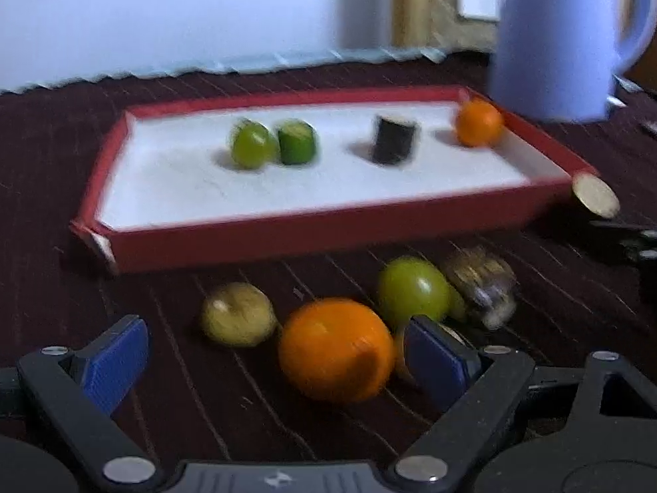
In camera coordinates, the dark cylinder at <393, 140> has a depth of 0.359 meters.
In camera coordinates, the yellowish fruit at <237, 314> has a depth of 0.208 meters.
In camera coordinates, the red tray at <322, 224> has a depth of 0.260 meters.
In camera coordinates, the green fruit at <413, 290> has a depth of 0.209 meters.
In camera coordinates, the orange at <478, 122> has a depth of 0.383 meters.
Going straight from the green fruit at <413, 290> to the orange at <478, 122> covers 0.230 meters.
